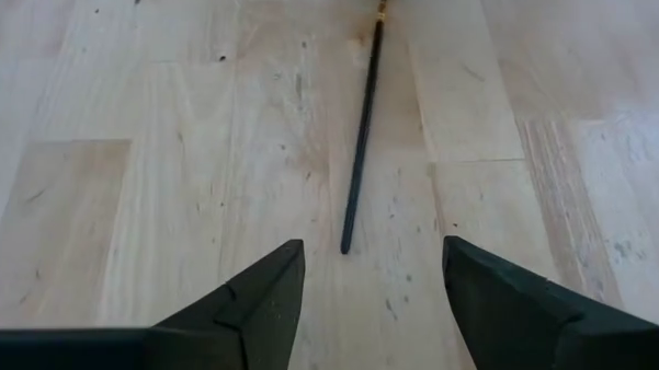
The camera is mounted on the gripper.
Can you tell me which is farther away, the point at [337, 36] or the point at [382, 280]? The point at [337, 36]
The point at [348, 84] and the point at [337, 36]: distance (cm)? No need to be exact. About 3 cm
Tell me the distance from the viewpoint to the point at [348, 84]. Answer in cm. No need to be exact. About 18 cm
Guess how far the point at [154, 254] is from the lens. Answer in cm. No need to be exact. About 15 cm
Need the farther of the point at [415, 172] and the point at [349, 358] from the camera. The point at [415, 172]
